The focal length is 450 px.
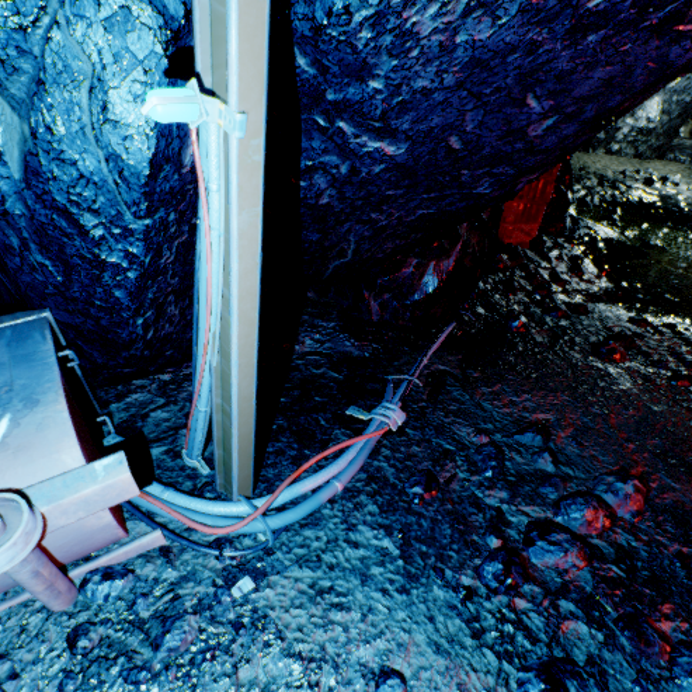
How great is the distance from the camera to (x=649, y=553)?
7.98 ft

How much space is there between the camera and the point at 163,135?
182 cm

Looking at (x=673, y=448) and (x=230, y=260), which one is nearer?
(x=230, y=260)

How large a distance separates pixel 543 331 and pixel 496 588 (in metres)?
2.99

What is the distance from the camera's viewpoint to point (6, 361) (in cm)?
215

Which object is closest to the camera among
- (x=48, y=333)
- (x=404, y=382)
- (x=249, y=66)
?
(x=249, y=66)

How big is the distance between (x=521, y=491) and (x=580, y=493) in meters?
0.33

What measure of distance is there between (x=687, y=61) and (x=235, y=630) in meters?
2.99

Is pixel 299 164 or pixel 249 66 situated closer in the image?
pixel 249 66

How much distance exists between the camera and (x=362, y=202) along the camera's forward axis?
267 cm

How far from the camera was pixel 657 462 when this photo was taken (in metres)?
3.04

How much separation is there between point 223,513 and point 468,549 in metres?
1.32

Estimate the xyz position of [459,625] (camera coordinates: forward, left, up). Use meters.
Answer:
(2.02, -0.53, -1.30)

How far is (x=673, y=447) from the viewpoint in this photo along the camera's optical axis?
3179 millimetres

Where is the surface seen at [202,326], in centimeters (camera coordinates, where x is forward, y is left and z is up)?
(191, 61, 8)

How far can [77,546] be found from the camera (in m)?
2.02

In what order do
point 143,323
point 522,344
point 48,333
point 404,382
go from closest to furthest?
1. point 48,333
2. point 143,323
3. point 404,382
4. point 522,344

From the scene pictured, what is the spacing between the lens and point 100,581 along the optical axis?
2019 millimetres

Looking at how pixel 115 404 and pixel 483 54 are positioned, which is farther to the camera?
pixel 115 404

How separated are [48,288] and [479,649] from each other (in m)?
2.69

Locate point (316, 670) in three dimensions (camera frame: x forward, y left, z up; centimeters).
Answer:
(182, 12, -136)

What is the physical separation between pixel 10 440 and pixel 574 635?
2.63 meters

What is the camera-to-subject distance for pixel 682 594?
224 cm
